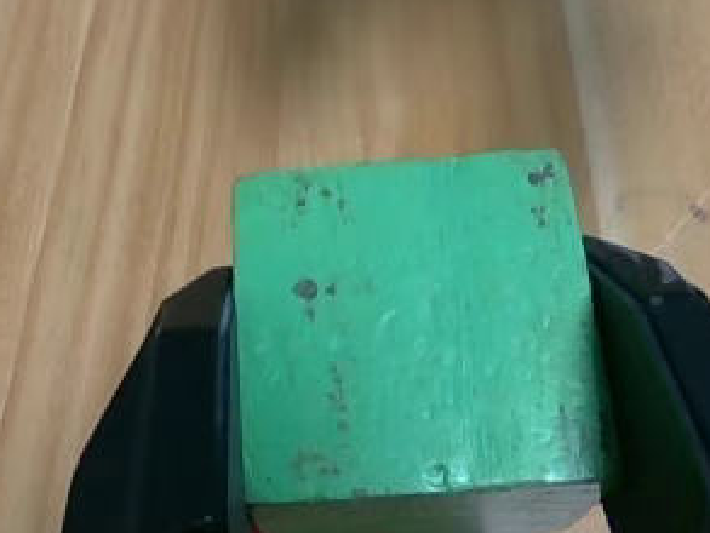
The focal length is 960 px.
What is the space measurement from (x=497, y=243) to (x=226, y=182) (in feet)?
0.468

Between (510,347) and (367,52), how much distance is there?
0.585 feet

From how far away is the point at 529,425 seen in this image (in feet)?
0.340

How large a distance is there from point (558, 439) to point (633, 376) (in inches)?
0.40

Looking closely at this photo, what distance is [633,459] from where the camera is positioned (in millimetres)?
99

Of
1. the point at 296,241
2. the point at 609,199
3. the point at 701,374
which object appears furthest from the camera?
the point at 609,199

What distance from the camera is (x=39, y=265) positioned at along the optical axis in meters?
0.229

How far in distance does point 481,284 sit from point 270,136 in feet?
0.499

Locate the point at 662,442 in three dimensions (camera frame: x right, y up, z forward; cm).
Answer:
(2.9, -1.6, 9.2)

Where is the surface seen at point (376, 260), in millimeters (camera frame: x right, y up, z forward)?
(2, 1, 112)

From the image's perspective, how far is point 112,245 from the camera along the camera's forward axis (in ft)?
0.765

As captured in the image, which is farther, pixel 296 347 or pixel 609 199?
pixel 609 199

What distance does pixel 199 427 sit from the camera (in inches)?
3.50

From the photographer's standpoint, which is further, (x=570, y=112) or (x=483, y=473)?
(x=570, y=112)

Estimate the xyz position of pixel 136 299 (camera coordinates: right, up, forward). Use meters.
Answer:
(-0.052, -0.008, 0.226)

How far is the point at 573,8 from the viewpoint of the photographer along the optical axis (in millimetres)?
284

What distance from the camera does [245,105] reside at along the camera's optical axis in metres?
0.258

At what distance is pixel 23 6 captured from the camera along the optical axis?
10.74 inches

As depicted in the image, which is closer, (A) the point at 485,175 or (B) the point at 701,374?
(B) the point at 701,374

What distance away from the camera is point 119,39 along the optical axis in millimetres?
268

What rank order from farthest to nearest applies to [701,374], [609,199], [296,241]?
1. [609,199]
2. [296,241]
3. [701,374]

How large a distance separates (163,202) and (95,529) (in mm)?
167

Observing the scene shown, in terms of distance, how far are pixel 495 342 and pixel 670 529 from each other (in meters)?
0.027
